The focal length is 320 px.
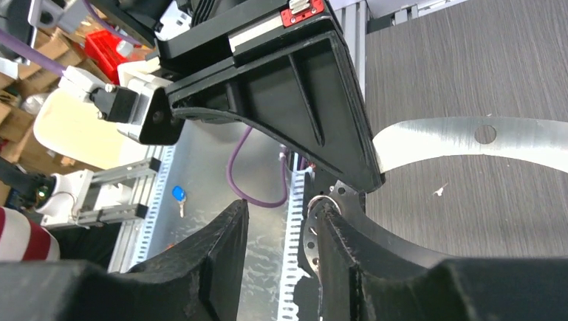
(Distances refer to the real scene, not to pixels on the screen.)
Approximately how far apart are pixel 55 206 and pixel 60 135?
81.4 centimetres

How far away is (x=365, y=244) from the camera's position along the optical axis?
0.298ft

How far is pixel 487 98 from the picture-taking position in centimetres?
42.9

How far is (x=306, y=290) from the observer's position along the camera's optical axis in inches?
17.56

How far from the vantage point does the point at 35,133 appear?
1.44 m

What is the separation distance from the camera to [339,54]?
14.8cm

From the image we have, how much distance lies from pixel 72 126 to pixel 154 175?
1.05 meters

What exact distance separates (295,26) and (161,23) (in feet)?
1.09

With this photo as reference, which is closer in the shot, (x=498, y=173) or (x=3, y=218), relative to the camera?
(x=498, y=173)

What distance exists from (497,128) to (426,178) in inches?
11.84

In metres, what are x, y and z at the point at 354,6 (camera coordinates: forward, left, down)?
(0.641, -0.142, -0.308)

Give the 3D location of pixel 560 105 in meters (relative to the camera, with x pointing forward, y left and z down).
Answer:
(0.378, -0.333, -0.067)

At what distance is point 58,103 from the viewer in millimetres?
1504

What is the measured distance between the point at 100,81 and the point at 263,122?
110 mm

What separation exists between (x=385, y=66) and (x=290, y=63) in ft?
1.43

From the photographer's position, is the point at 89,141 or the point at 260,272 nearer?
the point at 260,272

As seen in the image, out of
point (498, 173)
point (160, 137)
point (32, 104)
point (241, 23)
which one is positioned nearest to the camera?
point (241, 23)

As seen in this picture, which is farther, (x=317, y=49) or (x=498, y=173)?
(x=498, y=173)

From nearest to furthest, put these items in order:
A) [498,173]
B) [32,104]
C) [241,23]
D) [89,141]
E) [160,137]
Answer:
1. [241,23]
2. [160,137]
3. [498,173]
4. [89,141]
5. [32,104]

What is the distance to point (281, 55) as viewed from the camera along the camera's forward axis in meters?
0.15

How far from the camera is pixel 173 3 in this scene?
0.41m

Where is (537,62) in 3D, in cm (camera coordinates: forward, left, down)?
(41.4, -33.2, -12.9)

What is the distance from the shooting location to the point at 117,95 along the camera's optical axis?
19.4 cm
